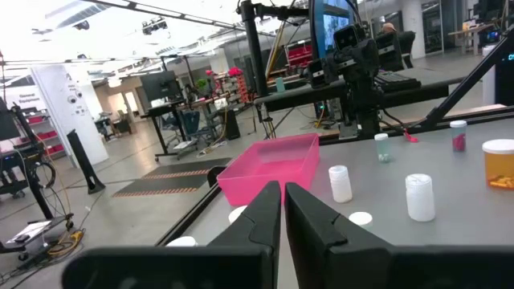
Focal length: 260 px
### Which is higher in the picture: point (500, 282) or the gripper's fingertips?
the gripper's fingertips

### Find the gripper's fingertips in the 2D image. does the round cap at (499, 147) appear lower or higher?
higher

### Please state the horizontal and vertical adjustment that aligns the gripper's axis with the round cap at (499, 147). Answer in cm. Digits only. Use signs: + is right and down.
28.6, 5.4

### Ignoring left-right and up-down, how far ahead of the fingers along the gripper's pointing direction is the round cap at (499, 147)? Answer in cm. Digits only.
20.4

